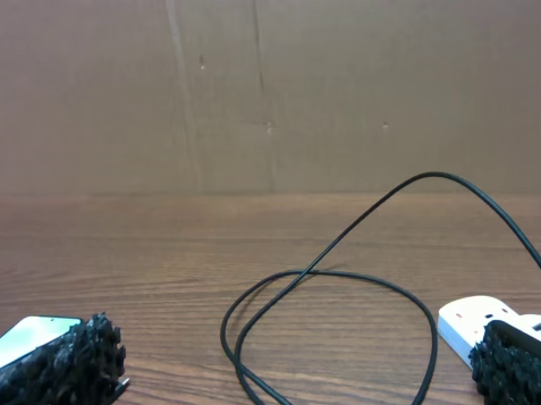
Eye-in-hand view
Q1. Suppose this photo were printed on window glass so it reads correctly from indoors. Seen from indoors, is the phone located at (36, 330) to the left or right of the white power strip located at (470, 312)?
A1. left

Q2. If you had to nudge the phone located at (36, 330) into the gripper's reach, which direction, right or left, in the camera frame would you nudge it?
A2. right

